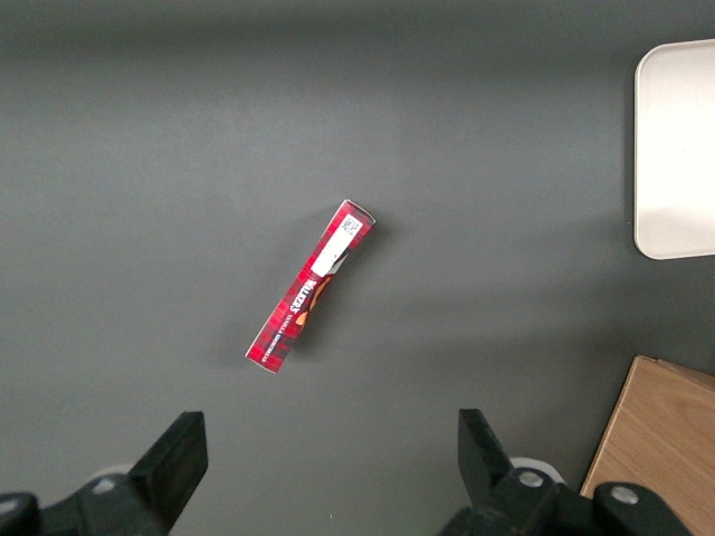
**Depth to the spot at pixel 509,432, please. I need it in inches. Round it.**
24

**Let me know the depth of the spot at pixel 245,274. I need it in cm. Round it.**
56

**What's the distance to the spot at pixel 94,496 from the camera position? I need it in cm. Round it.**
9

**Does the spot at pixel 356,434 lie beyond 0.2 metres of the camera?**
yes

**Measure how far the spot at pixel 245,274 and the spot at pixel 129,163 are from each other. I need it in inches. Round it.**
8

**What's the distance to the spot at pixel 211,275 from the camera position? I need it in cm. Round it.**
56

